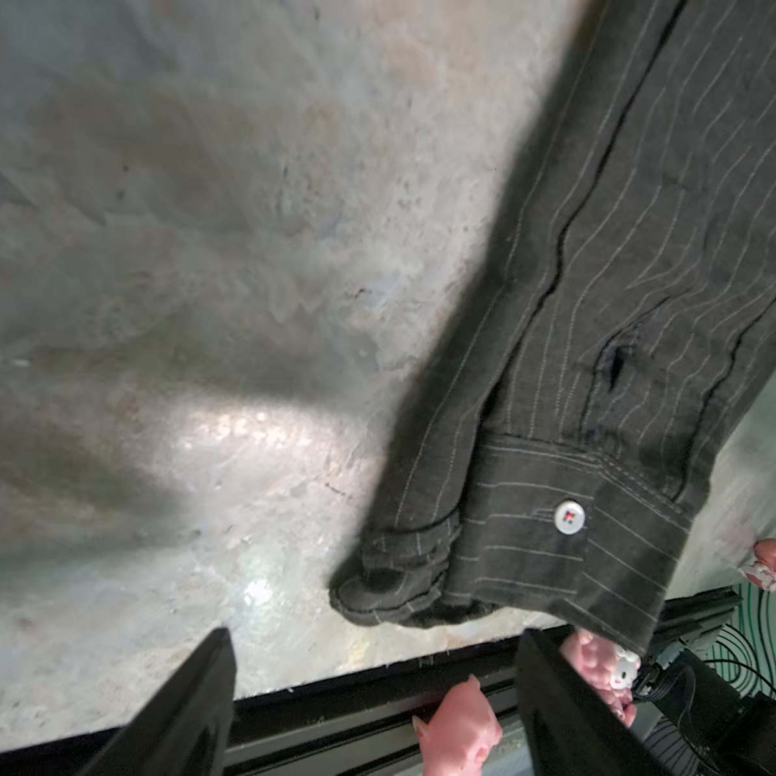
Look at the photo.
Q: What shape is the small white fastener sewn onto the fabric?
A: It is round.
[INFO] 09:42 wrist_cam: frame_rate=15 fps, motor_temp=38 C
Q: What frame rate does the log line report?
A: The log line reports a frame rate of 15 fps.
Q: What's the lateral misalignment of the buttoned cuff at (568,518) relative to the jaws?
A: right 7.6 centimeters
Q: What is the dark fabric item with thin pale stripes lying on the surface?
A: It is a long-sleeved garment, most likely a shirt.
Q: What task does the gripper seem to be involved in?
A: Handling or folding clothing
